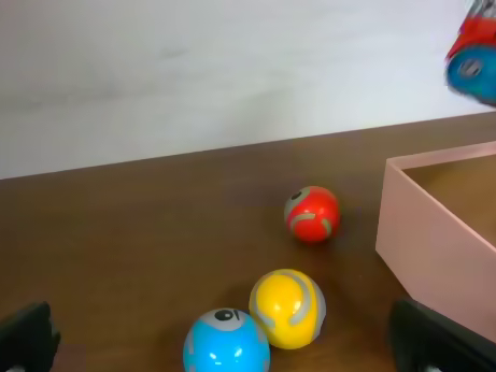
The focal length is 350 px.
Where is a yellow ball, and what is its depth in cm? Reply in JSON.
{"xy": [286, 297], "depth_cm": 25.0}
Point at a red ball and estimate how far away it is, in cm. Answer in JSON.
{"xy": [311, 211], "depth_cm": 34.9}
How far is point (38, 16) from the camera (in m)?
0.512
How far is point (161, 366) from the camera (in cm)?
27.6
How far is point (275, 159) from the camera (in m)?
0.559
